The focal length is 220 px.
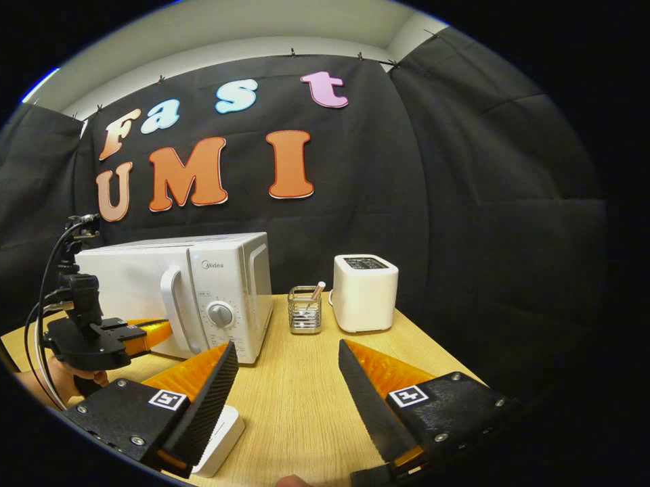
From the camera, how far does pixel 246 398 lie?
225mm

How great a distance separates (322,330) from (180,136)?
3.043ft

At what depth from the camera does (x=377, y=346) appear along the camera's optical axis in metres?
0.366

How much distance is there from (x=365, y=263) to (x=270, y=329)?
0.912 ft

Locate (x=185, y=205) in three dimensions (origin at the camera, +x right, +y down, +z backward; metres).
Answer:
(-0.501, -0.163, -0.660)

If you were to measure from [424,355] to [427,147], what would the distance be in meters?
0.839

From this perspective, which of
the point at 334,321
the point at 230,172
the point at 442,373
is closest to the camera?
the point at 442,373

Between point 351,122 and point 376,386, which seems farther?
point 351,122

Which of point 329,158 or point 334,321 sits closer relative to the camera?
point 334,321

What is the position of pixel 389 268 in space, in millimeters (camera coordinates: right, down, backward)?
(130, 54, -416)

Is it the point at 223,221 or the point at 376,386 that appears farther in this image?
the point at 223,221

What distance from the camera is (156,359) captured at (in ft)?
0.859

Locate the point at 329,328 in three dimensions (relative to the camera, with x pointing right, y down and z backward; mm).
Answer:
(16, 216, -454)

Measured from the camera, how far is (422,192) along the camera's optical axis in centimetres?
79.3

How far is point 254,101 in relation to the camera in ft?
2.177

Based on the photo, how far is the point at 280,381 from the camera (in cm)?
27.3

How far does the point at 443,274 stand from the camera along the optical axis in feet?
2.291

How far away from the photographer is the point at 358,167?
0.752 m

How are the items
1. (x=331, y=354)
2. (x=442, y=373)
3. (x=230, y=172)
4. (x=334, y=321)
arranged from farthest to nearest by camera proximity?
(x=230, y=172) > (x=334, y=321) > (x=331, y=354) > (x=442, y=373)

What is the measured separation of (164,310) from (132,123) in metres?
1.078

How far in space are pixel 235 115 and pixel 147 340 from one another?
2.867 ft

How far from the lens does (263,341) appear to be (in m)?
0.396

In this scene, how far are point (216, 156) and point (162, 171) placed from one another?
0.783 ft
